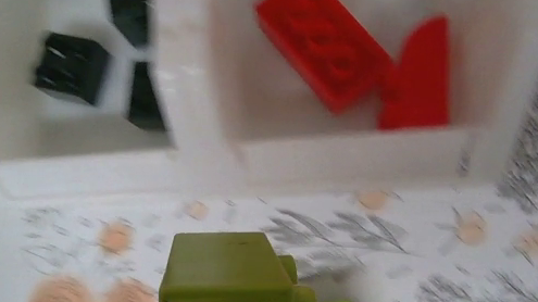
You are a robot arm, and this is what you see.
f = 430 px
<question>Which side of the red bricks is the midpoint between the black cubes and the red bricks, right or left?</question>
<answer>Left</answer>
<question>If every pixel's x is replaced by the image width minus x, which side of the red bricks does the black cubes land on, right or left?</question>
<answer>Right</answer>
